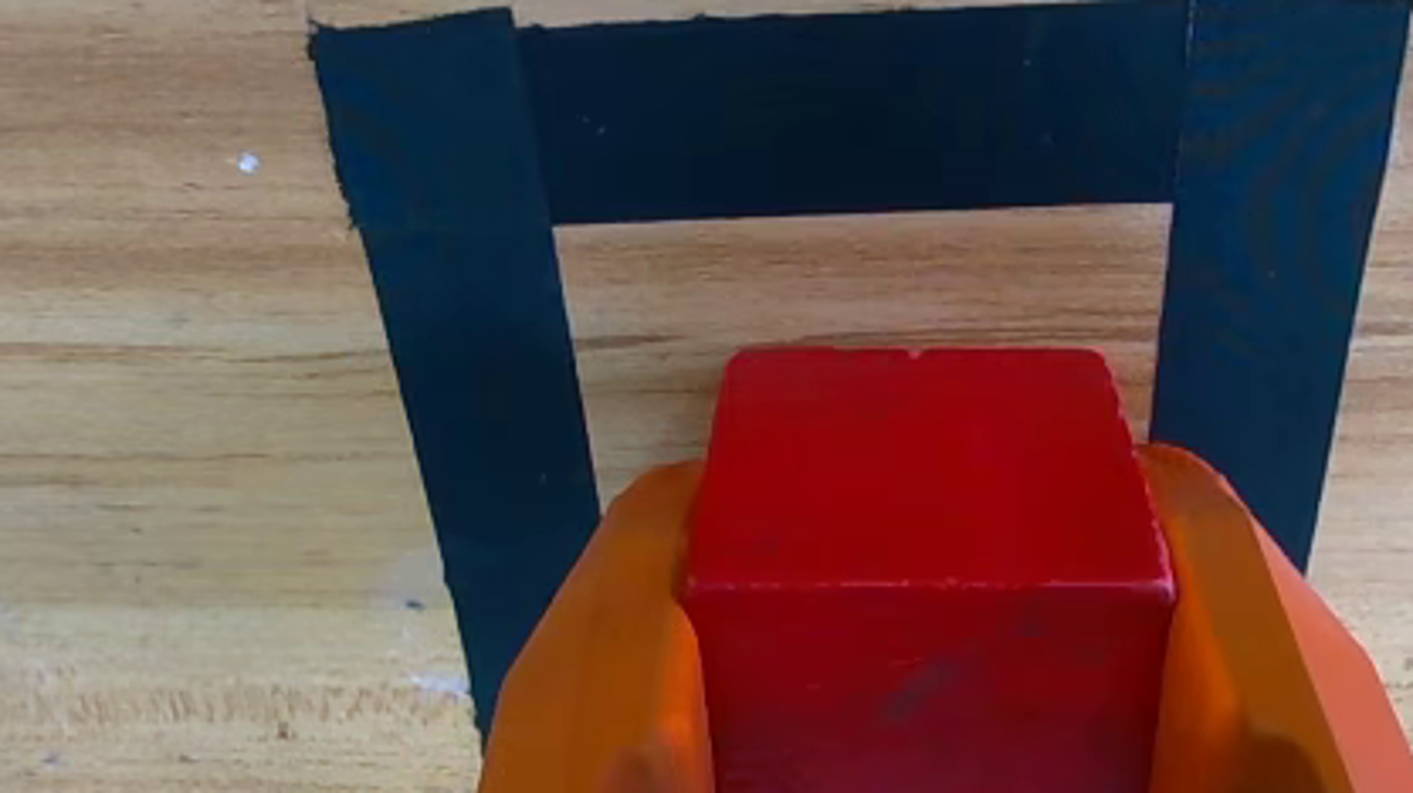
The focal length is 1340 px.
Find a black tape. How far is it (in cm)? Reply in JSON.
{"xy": [1296, 66], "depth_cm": 12.4}
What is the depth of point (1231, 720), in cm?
9.8
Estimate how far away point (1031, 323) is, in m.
0.14
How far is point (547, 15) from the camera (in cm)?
12.4
